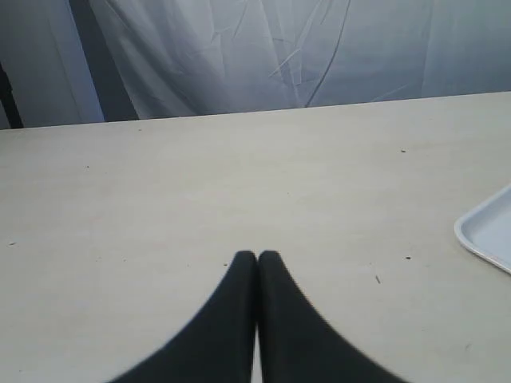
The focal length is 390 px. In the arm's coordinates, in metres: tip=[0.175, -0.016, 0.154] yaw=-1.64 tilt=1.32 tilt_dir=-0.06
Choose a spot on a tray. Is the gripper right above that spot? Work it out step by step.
Tray: pixel (489, 231)
Where the gripper would land: below the picture
Error right in the picture: about 0.221 m
Error up in the picture: about 0.209 m
Picture right, in the arm's axes = (cos(yaw), sin(yaw)) = (cos(-1.64), sin(-1.64)) = (-0.069, -0.998)
Picture up, in the arm's axes = (-sin(yaw), cos(yaw)) = (0.998, -0.069)
Move = error right * picture right + error up * picture up = 0.221 * (-0.069, -0.998) + 0.209 * (0.998, -0.069) = (0.193, -0.235) m
Target = tip + move = (0.175, -0.016) + (0.193, -0.235) = (0.368, -0.251) m
Length of the move = sqrt(0.193^2 + (-0.235)^2) = 0.304 m
Lined up (within 0.02 m)? 0.304 >= 0.02, so no
